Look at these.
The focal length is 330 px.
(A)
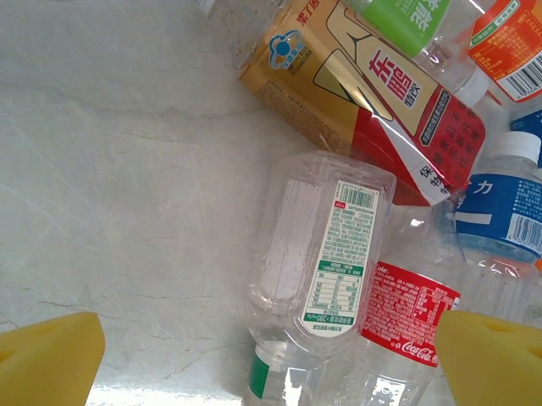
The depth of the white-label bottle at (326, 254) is 16.0 centimetres.
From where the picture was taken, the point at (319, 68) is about 15.6 centimetres away.
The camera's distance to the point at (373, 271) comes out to 17.4 centimetres.
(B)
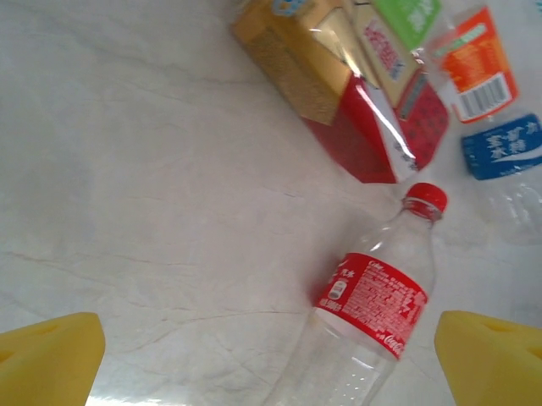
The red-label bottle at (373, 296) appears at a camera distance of 19.8 centimetres.
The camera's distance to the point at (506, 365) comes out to 6.8 centimetres.
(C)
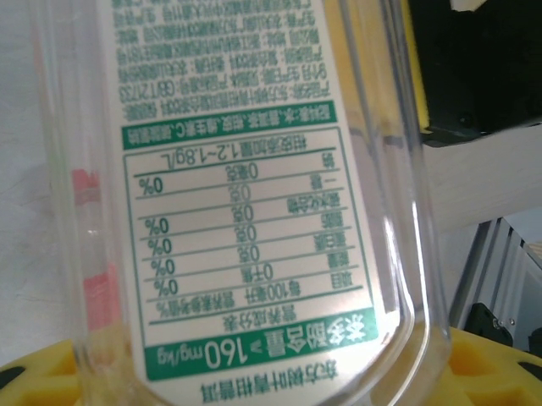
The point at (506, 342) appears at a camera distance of 43.5 centimetres.
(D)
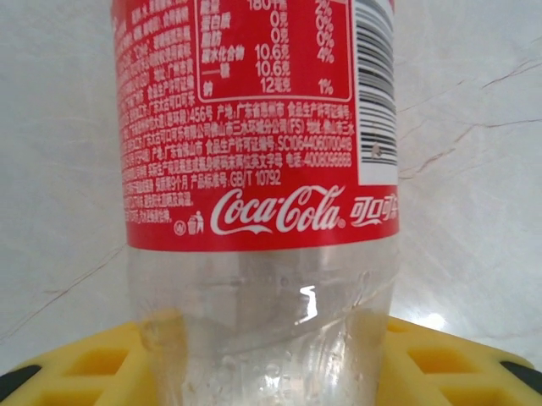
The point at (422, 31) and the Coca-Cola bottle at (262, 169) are 11.5 centimetres apart.
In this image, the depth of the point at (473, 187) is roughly 12.7 centimetres.
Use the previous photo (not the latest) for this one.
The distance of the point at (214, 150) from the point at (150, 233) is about 2.0 centimetres.
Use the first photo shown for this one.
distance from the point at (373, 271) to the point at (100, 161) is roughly 15.6 centimetres
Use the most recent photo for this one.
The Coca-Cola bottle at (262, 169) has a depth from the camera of 5.2 centimetres.
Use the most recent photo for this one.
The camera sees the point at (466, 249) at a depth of 12.6 centimetres.
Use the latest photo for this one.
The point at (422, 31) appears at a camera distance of 12.8 centimetres.
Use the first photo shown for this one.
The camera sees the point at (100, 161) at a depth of 17.7 centimetres.
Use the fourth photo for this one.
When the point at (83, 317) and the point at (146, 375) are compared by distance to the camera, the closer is the point at (146, 375).
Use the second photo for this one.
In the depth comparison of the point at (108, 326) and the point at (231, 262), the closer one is the point at (108, 326).
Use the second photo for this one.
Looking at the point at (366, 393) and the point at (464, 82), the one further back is the point at (464, 82).
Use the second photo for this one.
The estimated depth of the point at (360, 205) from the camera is 26.5 centimetres.
